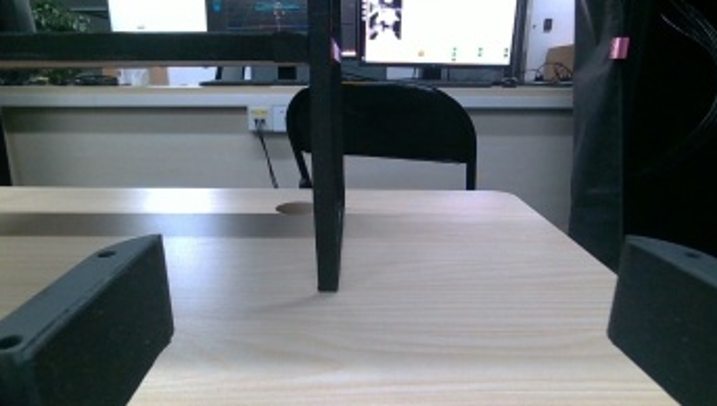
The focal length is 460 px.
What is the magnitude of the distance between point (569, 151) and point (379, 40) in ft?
2.769

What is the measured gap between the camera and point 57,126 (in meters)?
1.565

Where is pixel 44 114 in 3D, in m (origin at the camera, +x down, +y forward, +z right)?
(-0.307, 1.552, -1.085)

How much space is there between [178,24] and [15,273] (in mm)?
3684

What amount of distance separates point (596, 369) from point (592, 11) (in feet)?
4.425

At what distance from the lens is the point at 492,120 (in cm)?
156.7

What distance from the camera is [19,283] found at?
0.308 meters

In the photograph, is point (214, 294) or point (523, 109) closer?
point (214, 294)

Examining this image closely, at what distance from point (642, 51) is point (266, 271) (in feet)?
4.238

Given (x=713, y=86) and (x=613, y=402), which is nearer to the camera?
(x=613, y=402)

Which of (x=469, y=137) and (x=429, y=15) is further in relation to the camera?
(x=429, y=15)

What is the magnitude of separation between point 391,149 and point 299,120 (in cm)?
22.3

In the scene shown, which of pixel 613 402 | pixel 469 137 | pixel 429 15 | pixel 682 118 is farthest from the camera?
pixel 429 15

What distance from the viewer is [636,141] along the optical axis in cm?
128.4

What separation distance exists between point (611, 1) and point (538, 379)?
1332mm

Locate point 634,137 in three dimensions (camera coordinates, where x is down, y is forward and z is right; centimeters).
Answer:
(-18.2, 127.9, 76.5)

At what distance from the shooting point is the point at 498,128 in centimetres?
157.5

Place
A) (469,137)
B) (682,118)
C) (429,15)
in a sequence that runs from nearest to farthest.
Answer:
(469,137), (682,118), (429,15)

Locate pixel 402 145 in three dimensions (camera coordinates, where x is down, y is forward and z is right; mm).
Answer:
(-124, 994, 94)

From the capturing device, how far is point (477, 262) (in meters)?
0.335

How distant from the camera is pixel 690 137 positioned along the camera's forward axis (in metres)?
1.204

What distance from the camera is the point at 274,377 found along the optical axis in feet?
0.650

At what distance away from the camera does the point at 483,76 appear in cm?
187.1
